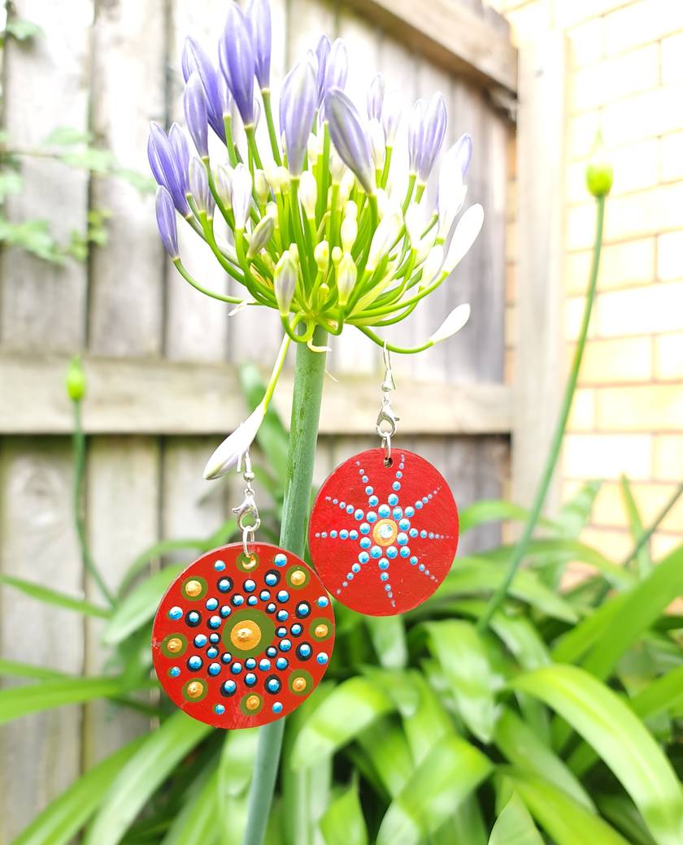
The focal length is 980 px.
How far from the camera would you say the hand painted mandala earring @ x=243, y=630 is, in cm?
29.6
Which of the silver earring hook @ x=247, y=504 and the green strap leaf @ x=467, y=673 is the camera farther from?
green strap leaf
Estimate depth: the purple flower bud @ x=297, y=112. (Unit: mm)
272
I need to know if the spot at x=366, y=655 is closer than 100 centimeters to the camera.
yes
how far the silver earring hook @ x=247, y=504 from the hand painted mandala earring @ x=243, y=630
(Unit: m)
0.039
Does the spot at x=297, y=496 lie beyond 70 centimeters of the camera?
no
